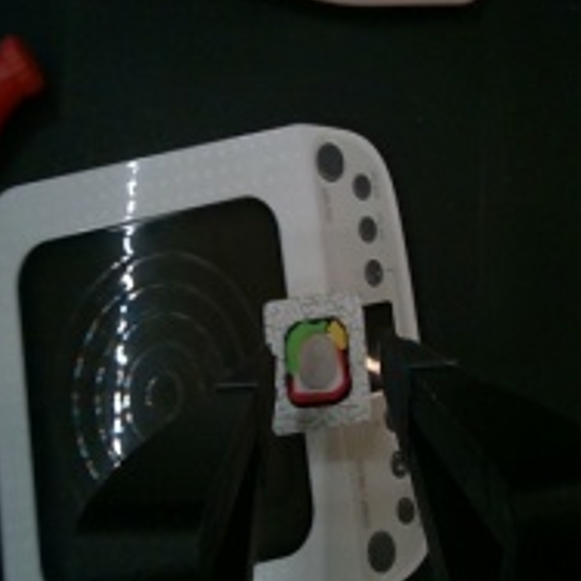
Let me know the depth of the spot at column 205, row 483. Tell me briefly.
Depth: 79 mm.
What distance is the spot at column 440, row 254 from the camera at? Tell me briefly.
236 mm.
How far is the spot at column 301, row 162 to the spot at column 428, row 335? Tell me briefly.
It's about 88 mm.
